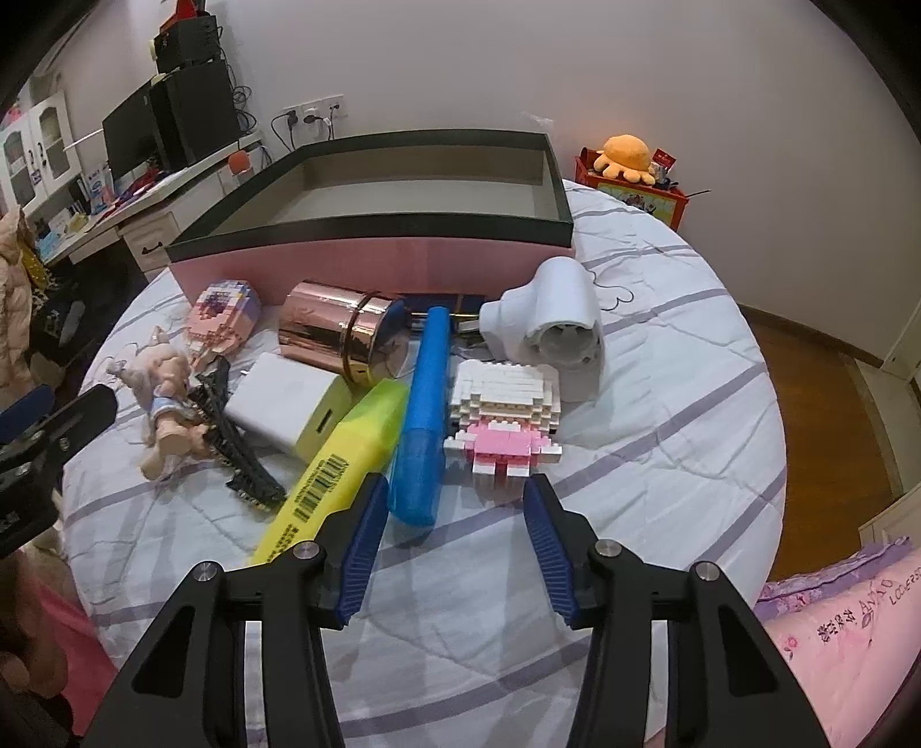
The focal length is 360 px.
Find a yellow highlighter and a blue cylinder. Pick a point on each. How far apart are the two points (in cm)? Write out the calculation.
Yellow highlighter: pixel (360, 445), depth: about 13.5 cm
Blue cylinder: pixel (414, 481), depth: about 11.5 cm
Offset in the image plane: about 2.5 cm
Depth offset = 13.5 - 11.5 = 2.0 cm
Straight-line distance = sqrt(offset in the image plane^2 + depth offset^2) = sqrt(2.5^2 + 2.0^2) = 3.2 cm
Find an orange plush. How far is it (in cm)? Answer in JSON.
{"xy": [625, 154], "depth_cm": 74.2}
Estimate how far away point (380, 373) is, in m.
0.156
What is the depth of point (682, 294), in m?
0.206
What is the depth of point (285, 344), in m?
0.156
